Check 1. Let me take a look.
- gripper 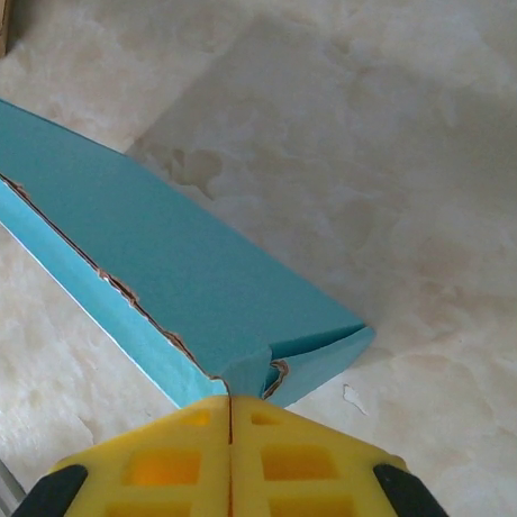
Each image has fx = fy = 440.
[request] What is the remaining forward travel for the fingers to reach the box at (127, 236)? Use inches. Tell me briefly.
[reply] About 2.6 in, forward only.
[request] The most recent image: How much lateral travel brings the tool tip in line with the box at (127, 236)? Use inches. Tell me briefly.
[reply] About 1.3 in to the left, I think.
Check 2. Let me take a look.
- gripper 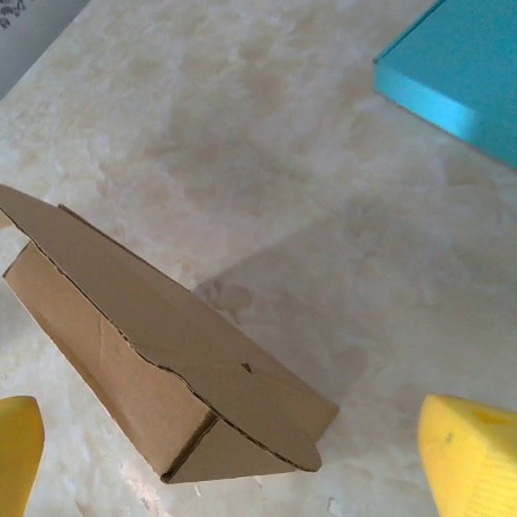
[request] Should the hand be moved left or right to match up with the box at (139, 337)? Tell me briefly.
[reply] I'm going with left.
